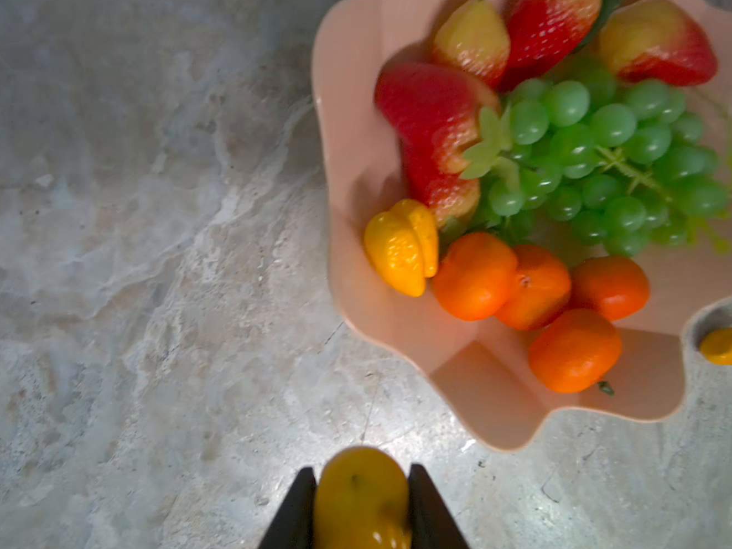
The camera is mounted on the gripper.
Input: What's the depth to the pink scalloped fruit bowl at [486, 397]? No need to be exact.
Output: approximately 7 inches
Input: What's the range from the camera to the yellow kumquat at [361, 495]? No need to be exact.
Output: approximately 3 inches
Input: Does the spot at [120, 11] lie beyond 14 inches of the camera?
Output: no
